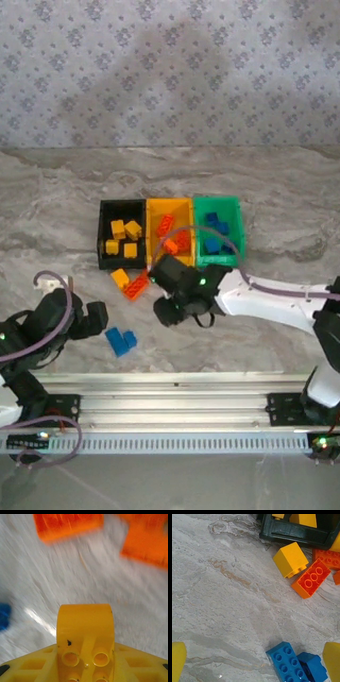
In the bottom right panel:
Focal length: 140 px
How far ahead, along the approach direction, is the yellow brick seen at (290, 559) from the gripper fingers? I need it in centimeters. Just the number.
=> 13.7
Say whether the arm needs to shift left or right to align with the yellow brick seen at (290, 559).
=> right
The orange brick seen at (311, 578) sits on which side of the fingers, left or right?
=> right
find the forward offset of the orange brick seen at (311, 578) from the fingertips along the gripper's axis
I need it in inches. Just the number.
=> 5.4
